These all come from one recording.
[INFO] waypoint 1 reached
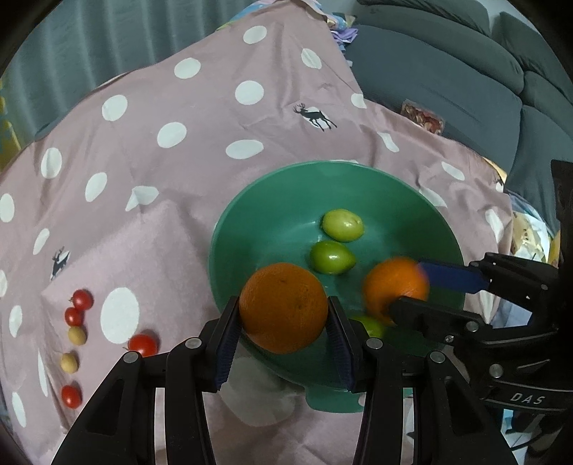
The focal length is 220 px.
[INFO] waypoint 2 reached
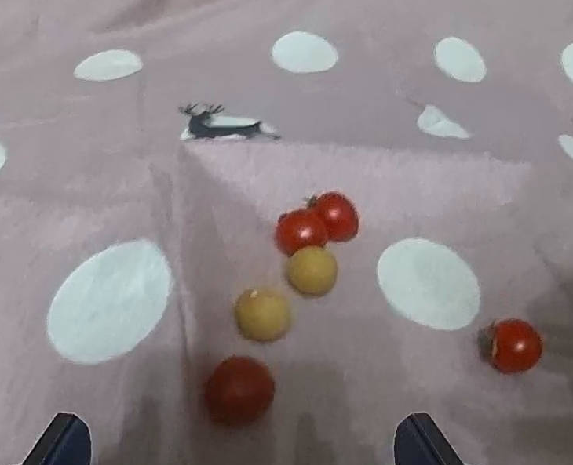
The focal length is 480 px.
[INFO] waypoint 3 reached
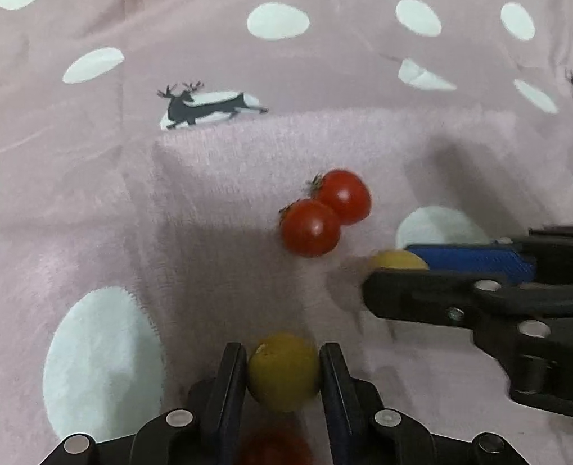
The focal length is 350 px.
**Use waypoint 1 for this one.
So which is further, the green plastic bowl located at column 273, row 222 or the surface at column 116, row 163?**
The surface at column 116, row 163 sits farther back.

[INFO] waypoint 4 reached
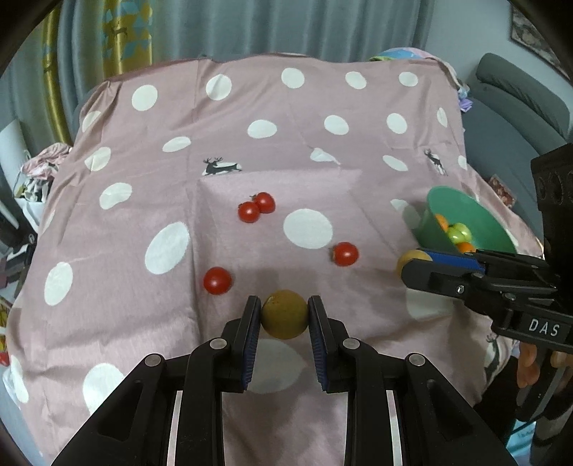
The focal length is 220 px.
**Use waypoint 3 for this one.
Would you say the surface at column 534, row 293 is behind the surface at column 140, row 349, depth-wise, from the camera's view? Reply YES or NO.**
NO.

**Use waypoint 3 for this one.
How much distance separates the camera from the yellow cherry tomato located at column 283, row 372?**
The depth is 4.0 in.

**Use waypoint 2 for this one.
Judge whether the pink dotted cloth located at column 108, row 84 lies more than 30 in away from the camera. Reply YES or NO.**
NO.

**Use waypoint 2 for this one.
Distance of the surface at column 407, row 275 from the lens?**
It's 11.2 in away.

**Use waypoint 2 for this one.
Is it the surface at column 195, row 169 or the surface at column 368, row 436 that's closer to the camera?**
The surface at column 368, row 436, I think.

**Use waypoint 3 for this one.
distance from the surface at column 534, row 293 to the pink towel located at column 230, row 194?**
Around 5.6 in.

